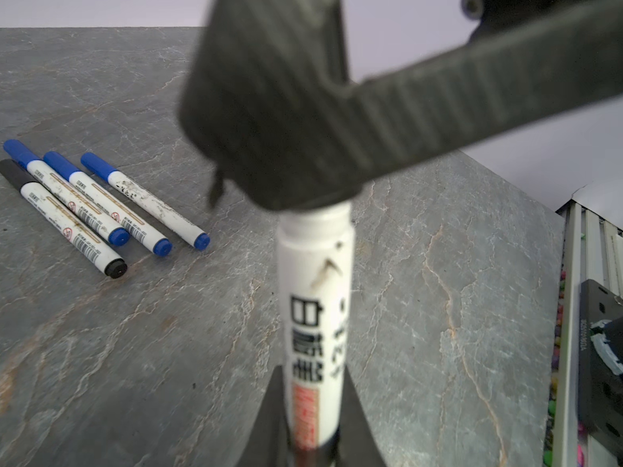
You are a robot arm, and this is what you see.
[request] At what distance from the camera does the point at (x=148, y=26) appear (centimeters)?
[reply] About 45.3 centimeters from the camera.
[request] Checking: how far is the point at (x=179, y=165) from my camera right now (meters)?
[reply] Its depth is about 0.272 meters.
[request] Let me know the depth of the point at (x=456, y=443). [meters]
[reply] Looks like 0.188 meters.
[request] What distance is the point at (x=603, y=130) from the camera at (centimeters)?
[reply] Depth: 43.1 centimeters.
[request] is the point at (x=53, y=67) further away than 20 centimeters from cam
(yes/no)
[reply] yes
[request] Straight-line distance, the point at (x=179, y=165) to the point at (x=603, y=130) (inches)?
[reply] Looks like 24.4 inches.
